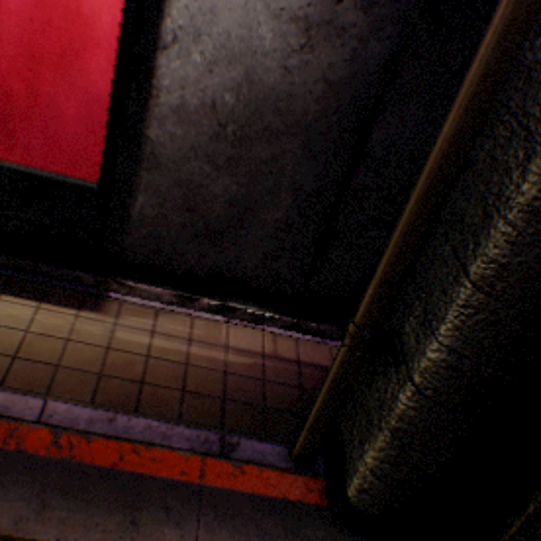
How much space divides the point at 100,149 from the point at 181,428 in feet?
7.19

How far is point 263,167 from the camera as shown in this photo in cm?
544

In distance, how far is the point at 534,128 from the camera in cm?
327

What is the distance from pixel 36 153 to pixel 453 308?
3139 mm

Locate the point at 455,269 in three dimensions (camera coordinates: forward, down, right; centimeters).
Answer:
(373, 1, 108)

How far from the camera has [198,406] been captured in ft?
16.5

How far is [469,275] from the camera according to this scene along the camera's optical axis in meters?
3.56

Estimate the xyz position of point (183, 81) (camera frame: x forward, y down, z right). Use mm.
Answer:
(5029, -1478, -699)

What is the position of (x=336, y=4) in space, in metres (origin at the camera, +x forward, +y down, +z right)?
(4.79, -1.95, 0.48)

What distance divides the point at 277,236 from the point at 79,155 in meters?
1.97

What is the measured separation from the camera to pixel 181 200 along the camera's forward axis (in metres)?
5.59

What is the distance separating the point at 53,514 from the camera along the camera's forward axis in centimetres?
391

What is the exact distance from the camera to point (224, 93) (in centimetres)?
509

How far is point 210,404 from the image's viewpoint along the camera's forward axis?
510cm

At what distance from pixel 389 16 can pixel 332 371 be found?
267cm

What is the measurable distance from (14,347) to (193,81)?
2581 mm

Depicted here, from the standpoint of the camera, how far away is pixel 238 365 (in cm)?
560

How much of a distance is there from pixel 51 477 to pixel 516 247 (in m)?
3.25
